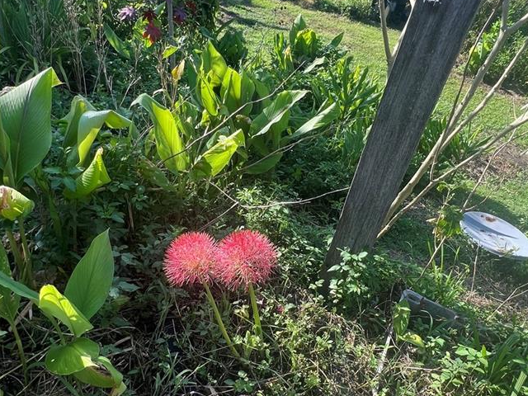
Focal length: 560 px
The blood lily flower at (195,270): how wide? Answer: 0.5 feet
The white satellite dish at (497,235) to the blood lily flower at (195,270), how far? Answer: 5.7 feet
Longest side of the blood lily flower at (195,270) — how long? Answer: 1.3 feet
Could you estimate how far the blood lily flower at (195,270) is from the camera? Answer: 5.3 feet
